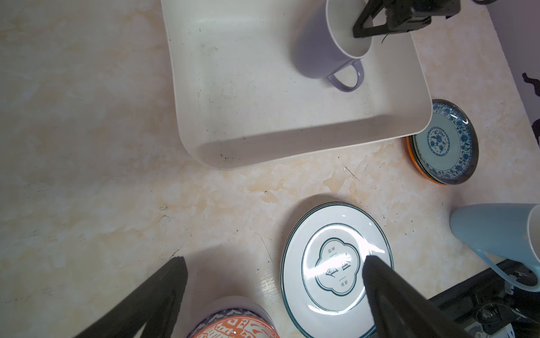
Prompt: Where along the depth axis is pixel [402, 93], counting from the camera (m)? Round it.
Response: 0.33 metres

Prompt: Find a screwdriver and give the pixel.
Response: not in view

Prompt: Is it the case that the teal patterned plate is closer to the camera than pixel [272, 193]? True or false?
Response: false

